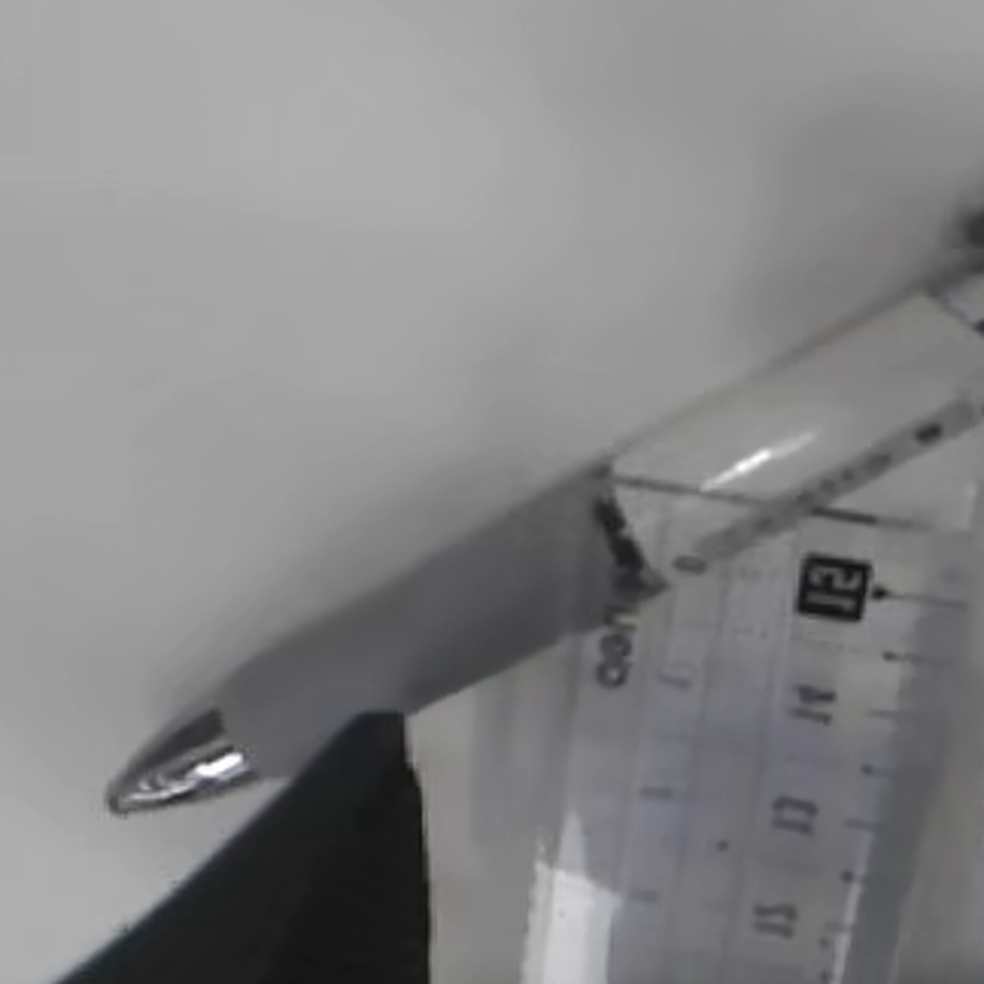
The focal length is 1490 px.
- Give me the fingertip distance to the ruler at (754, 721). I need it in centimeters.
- Approximately 0.8 cm
